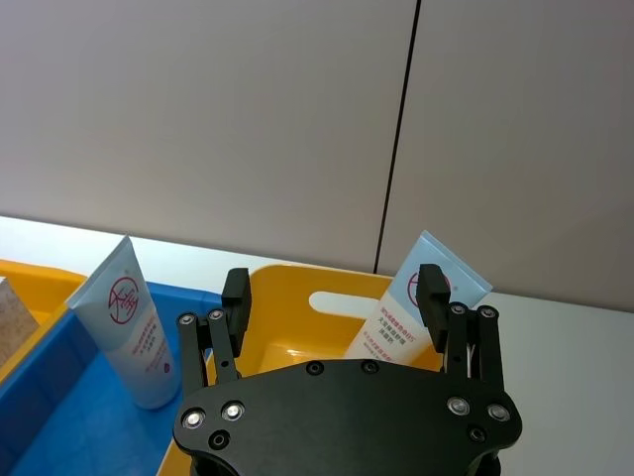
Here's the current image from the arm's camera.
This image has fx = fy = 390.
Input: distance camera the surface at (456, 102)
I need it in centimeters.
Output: Around 36.1 cm.
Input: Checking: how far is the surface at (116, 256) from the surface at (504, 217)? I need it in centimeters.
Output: Around 39.0 cm.
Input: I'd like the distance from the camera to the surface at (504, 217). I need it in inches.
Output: The surface at (504, 217) sits about 17.2 in away.
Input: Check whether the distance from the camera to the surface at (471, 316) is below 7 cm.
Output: nope
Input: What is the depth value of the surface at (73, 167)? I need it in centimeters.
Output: It's roughly 52.0 cm from the lens.
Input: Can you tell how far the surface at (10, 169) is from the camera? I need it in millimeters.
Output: Maybe 549 mm.
